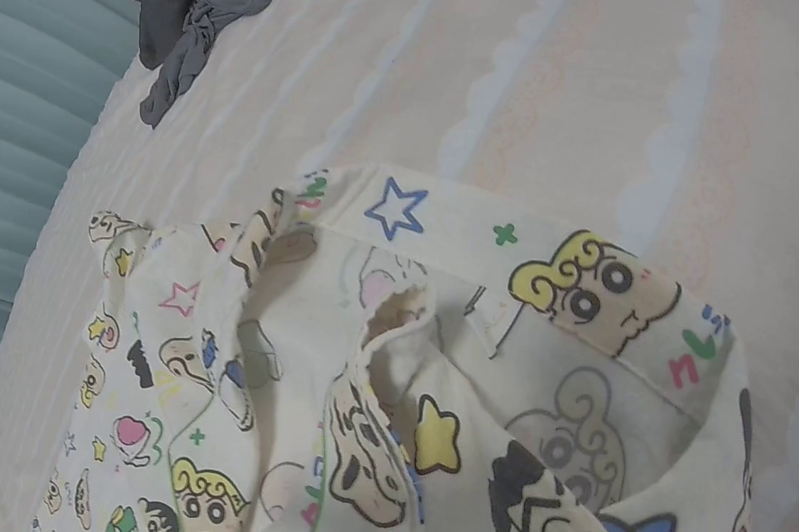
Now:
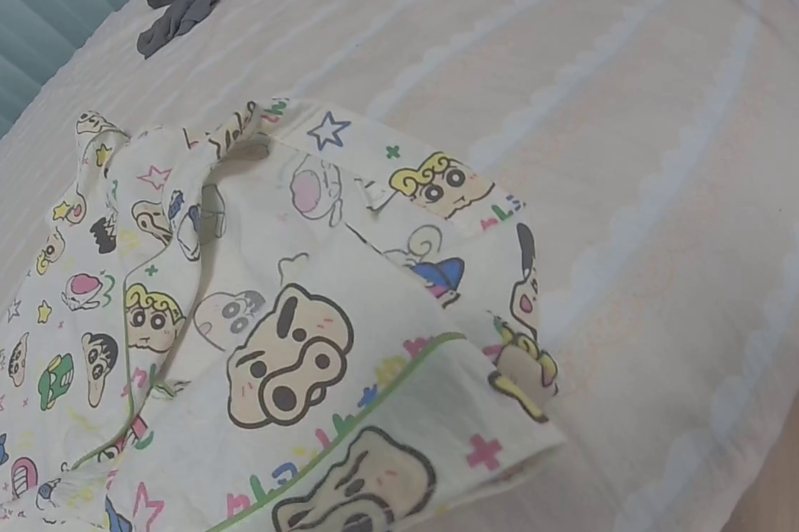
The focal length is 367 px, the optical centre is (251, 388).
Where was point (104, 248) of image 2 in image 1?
[145, 381]
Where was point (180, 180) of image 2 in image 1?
[210, 314]
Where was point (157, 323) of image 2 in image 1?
[215, 515]
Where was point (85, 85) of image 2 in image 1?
[104, 167]
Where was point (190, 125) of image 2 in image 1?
[211, 214]
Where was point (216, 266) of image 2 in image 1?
[278, 423]
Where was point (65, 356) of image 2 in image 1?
[126, 510]
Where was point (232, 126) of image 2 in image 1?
[258, 234]
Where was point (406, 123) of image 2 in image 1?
[506, 176]
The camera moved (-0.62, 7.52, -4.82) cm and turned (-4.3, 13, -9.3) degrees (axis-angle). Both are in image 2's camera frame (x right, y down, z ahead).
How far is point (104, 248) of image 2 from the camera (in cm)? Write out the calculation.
Match in image 1: (145, 381)
Lens distortion: too large to triangulate
Depth ≈ 27.8 cm
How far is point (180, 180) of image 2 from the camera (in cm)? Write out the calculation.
Match in image 1: (210, 314)
Lens distortion: too large to triangulate
Depth ≈ 20.2 cm
